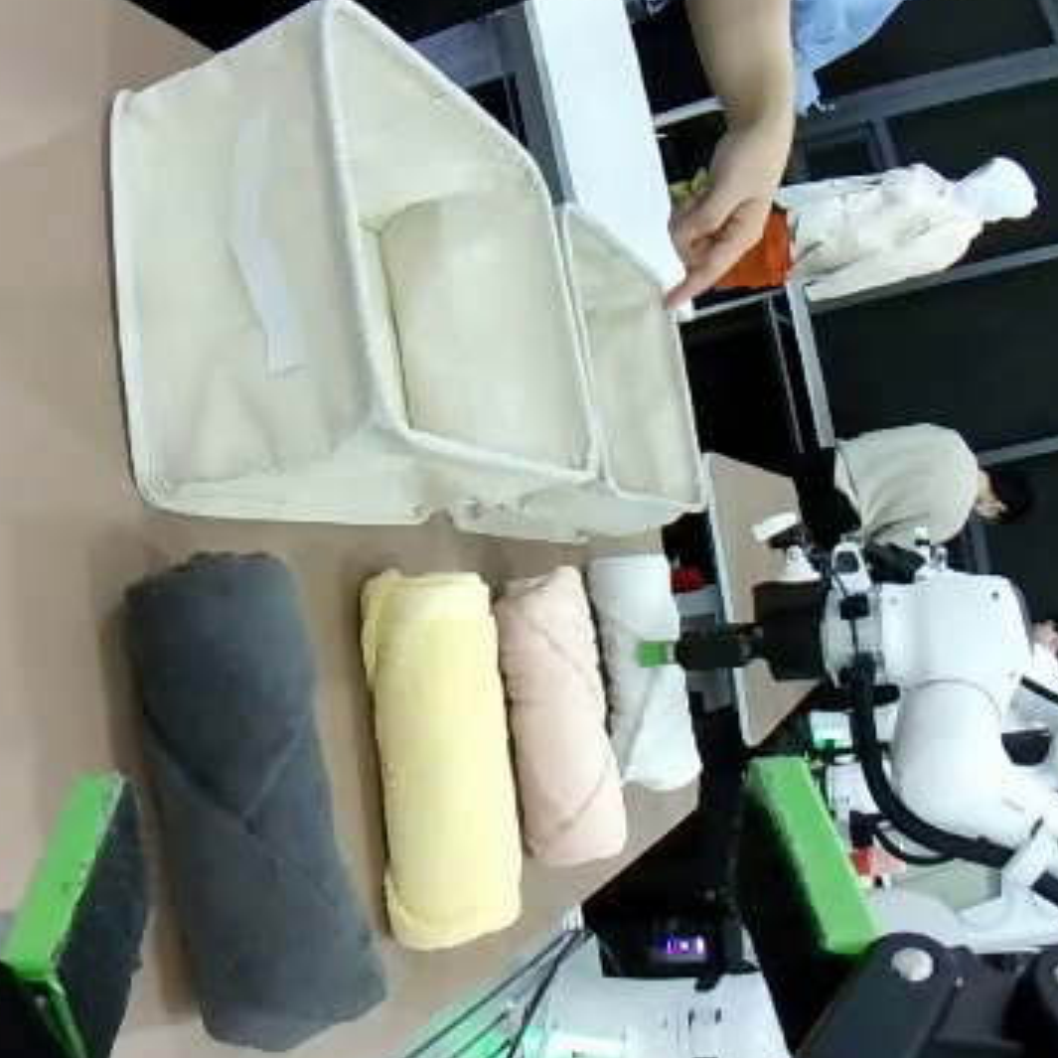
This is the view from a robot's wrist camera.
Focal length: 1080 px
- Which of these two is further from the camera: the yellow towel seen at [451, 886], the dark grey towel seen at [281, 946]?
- The yellow towel.
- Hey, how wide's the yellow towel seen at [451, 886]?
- Approx. 7.2 centimetres.
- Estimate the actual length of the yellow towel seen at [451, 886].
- Approx. 20.7 centimetres.
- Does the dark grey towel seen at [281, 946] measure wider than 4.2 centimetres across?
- Yes.
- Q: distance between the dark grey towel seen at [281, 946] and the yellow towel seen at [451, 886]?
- Approx. 17.7 centimetres.
